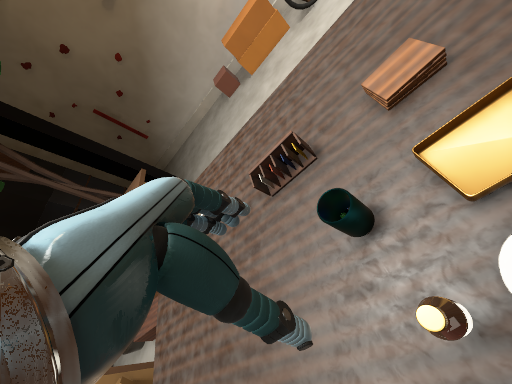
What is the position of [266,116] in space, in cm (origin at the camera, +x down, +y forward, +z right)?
(-37.6, 107.7, 5.2)

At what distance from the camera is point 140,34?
3.099m

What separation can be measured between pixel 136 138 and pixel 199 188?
15.578ft

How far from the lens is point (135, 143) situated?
4.238 meters

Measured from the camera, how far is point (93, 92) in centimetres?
346.8

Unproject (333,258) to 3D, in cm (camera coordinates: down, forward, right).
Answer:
(18.0, 58.6, 21.0)

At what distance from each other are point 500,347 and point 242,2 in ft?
13.463

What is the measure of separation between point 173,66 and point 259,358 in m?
4.010

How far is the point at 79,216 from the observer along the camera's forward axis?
0.215 feet

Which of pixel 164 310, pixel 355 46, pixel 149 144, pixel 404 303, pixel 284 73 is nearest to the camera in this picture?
pixel 404 303

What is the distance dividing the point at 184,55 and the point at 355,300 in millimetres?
3996

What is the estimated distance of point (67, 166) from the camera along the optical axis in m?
4.245

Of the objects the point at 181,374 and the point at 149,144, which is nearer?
the point at 181,374

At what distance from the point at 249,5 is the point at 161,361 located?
143.37 inches

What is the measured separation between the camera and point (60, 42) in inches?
116.61

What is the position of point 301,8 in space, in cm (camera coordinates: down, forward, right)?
(-228.2, 269.3, 56.6)

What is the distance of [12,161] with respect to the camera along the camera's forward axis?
11.656 feet

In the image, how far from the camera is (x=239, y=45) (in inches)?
116.07

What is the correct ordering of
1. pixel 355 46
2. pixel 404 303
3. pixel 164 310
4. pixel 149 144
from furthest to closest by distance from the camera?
pixel 149 144
pixel 164 310
pixel 355 46
pixel 404 303

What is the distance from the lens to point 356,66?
2.536 ft

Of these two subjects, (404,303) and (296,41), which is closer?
(404,303)

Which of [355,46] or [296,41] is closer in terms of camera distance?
[355,46]

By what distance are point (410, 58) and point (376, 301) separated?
2.060ft
